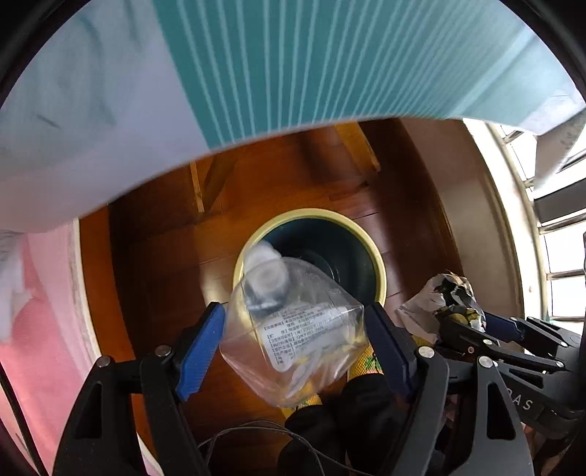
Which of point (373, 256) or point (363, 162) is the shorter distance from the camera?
point (373, 256)

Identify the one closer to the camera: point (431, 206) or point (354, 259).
point (354, 259)

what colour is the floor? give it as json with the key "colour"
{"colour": "brown"}

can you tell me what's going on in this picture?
a black gripper with blue pads is holding a clear plastic container with a white label over a round bin on a dark brown wooden floor, while another gripper on the right holds a crumpled wrapper.

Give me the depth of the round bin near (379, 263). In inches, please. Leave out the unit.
13.3

